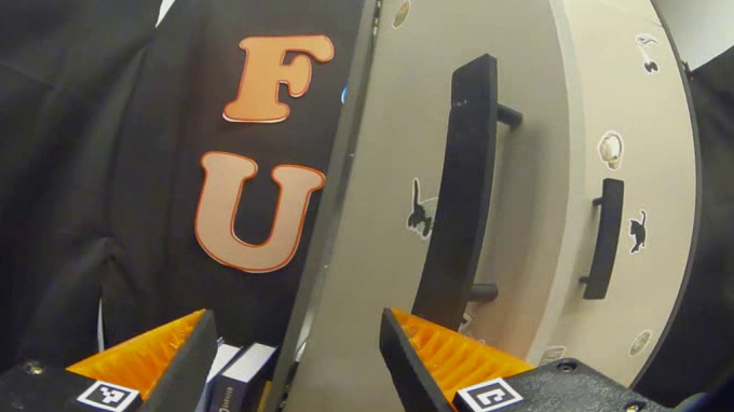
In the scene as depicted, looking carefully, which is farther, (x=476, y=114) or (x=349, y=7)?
(x=349, y=7)

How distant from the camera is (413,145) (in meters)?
0.257

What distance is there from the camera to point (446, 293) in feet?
0.497

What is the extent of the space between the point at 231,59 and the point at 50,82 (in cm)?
51.6

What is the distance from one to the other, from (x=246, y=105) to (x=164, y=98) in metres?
0.242

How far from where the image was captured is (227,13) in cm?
84.3

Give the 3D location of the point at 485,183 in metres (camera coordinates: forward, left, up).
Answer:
(0.147, -0.053, 0.009)

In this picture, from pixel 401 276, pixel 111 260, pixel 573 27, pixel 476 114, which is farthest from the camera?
pixel 111 260

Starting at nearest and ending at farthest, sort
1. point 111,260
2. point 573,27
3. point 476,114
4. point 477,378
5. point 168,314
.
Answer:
point 477,378
point 476,114
point 573,27
point 111,260
point 168,314

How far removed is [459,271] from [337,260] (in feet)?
0.628

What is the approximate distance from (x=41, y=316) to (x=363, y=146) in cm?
77.9

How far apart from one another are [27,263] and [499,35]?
836 mm

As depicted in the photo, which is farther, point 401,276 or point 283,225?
point 283,225

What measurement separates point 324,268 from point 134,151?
0.713m

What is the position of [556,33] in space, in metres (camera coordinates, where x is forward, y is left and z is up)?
(0.138, -0.103, 0.091)

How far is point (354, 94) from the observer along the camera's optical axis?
345 mm

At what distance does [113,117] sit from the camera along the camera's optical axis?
66.4 centimetres

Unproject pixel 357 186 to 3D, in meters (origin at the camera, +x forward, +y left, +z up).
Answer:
(0.326, 0.008, 0.021)

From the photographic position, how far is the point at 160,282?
781 mm

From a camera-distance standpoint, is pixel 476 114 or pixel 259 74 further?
pixel 259 74

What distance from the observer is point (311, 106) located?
818 mm

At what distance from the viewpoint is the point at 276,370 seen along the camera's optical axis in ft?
1.153

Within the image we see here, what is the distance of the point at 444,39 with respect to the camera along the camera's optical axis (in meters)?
0.238
